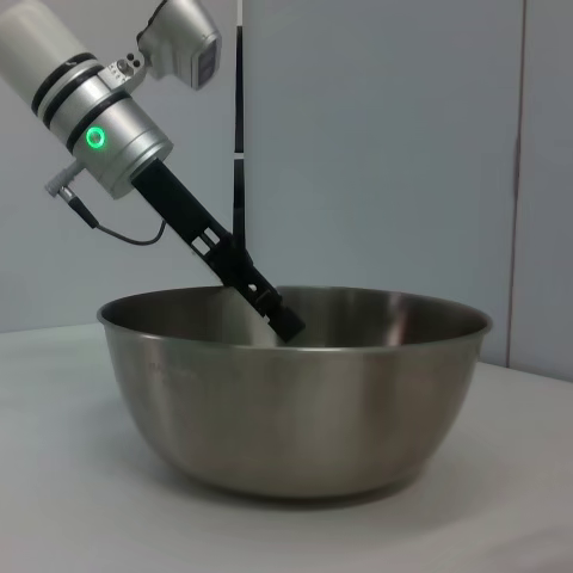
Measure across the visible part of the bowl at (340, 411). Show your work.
True span ~ 18.5 cm
Opposite edges: (122, 392), (466, 392)
Apparent span = 466 - 122 = 344 px
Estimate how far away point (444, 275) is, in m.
0.730
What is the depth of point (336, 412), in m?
0.346
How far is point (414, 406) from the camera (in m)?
0.356
